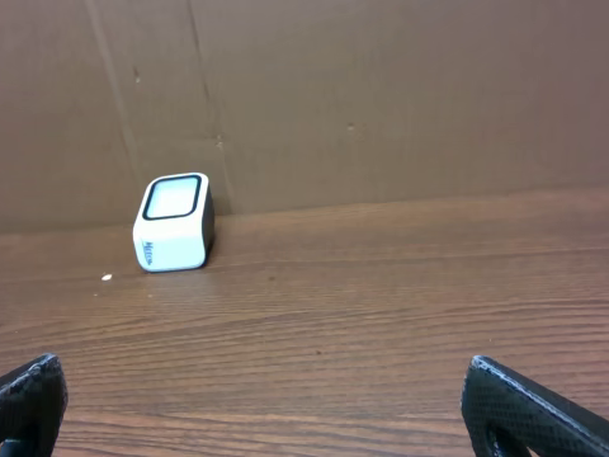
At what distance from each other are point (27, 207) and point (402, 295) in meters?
0.641

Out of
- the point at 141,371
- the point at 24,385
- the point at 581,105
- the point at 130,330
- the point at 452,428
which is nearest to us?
the point at 24,385

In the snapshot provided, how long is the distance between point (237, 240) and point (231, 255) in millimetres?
41

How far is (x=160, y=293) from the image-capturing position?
0.467 metres

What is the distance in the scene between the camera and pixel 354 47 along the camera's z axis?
0.541 m

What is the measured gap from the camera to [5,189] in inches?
25.92

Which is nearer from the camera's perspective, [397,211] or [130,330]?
[130,330]

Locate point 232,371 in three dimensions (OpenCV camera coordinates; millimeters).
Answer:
(-62, 122, 348)

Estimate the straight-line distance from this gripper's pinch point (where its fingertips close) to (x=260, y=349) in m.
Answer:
0.286

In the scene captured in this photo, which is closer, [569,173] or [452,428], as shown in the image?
[452,428]

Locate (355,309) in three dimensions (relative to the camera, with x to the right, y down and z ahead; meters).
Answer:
(0.049, 0.079, 0.410)

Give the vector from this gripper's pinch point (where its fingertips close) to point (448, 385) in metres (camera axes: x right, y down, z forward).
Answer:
(0.116, 0.082, 0.223)

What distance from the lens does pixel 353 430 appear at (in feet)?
0.948

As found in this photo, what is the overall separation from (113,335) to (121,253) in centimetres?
19.4

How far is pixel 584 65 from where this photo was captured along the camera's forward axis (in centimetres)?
53.9

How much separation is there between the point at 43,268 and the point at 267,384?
0.416 metres

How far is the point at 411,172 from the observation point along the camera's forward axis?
60.9 centimetres

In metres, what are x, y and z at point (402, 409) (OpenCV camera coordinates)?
(0.069, 0.129, 0.302)

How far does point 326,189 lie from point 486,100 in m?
0.241

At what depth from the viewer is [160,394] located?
33.1cm

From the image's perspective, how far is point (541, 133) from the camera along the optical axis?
1.895ft

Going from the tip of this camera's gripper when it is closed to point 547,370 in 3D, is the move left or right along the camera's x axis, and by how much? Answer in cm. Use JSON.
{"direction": "right", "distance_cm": 18.9}

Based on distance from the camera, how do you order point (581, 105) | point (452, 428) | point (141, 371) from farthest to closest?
1. point (581, 105)
2. point (141, 371)
3. point (452, 428)

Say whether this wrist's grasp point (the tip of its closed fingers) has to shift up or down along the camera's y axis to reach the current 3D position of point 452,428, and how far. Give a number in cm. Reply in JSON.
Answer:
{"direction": "down", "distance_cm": 9.9}

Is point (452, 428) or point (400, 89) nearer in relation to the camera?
point (452, 428)

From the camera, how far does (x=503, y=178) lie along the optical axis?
0.606 metres

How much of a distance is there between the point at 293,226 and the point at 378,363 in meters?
0.282
